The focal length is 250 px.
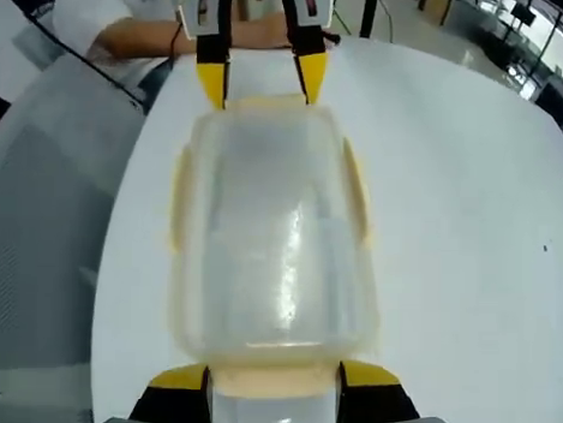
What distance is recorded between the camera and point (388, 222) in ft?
0.776

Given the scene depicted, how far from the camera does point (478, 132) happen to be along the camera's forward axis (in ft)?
1.062

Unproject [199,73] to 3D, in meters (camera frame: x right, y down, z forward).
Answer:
(-0.060, -0.106, 0.166)

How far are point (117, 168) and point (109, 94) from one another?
0.391 ft

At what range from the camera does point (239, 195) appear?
18.1 cm

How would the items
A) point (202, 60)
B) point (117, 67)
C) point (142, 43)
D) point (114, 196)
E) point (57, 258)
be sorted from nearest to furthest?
point (202, 60) → point (57, 258) → point (114, 196) → point (142, 43) → point (117, 67)

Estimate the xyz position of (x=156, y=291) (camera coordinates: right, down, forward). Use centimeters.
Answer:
(-11.4, 7.0, 20.3)

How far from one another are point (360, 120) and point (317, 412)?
0.327 m

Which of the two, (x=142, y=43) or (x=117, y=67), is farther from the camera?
(x=117, y=67)

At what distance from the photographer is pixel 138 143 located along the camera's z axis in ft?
0.959

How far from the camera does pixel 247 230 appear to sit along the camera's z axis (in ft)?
0.550

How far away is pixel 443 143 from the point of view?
29.9 centimetres

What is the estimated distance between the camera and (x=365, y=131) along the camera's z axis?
0.298m

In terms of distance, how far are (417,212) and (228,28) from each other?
243 mm

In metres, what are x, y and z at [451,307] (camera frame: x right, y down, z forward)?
(0.168, 0.087, 0.195)

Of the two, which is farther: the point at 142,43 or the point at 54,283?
the point at 142,43

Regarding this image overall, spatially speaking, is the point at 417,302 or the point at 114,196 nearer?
the point at 417,302

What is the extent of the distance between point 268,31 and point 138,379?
55.6cm

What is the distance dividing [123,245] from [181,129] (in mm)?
164

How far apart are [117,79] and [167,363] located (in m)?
0.693

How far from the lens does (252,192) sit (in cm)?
18.1

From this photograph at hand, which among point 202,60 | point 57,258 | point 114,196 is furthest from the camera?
point 114,196

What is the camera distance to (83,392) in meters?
0.151
